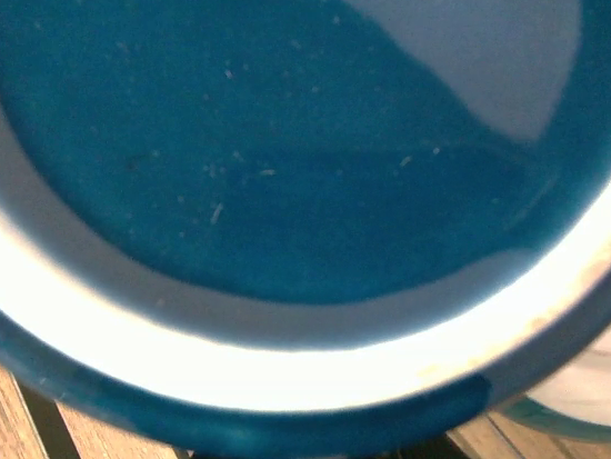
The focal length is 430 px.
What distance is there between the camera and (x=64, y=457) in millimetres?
248

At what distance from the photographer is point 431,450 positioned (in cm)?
5.6

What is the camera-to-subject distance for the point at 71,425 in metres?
0.25

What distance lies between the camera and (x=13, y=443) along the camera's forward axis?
260 mm

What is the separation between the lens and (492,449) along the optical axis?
7.32 inches

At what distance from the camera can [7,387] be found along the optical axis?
269 millimetres

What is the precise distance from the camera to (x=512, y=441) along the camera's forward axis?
0.18 meters

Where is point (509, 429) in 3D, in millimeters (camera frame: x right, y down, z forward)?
(88, 87, 185)

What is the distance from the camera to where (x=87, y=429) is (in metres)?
0.25

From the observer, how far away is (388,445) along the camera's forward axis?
56 mm
